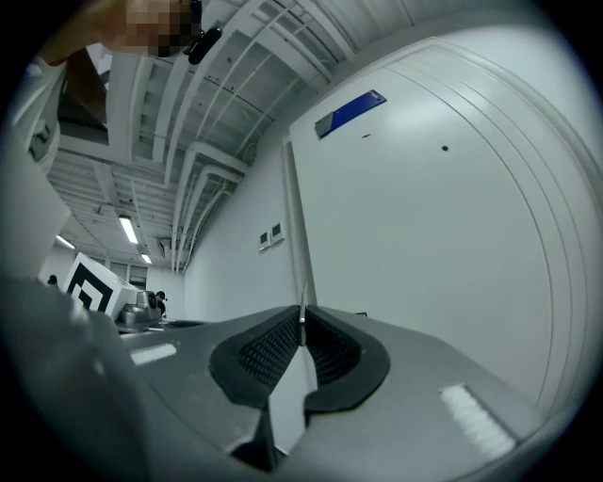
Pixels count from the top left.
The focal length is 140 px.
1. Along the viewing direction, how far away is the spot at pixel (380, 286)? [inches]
11 inches
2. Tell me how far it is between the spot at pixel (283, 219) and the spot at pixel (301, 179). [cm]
21 centimetres
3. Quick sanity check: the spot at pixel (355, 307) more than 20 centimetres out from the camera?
yes
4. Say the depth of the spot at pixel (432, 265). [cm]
22 centimetres
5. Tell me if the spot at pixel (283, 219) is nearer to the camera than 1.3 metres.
yes
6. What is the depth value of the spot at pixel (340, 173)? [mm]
393 millimetres
